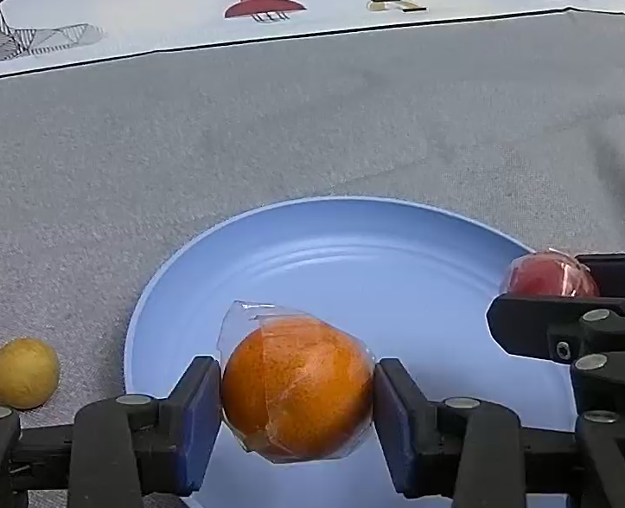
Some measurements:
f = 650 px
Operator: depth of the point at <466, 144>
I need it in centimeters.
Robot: 42.8 cm
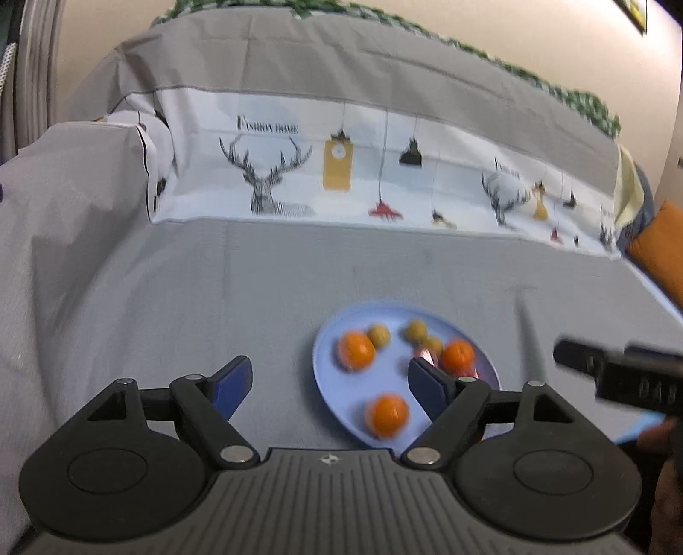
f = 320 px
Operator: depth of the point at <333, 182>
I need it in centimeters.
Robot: 65.4 cm
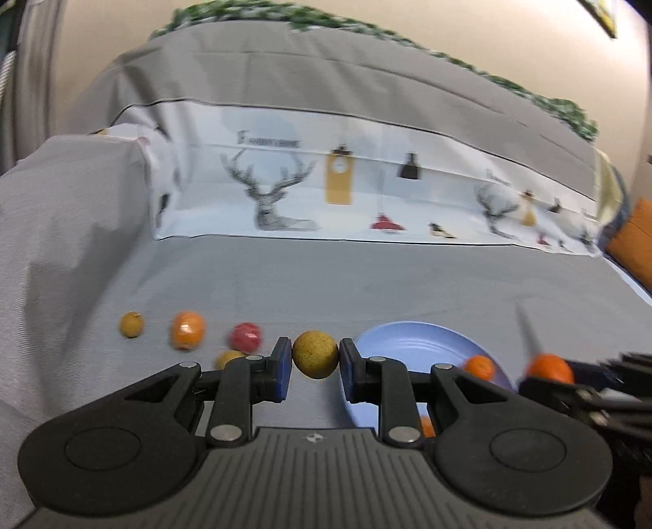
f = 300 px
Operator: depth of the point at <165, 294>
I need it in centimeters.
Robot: 35.3 cm
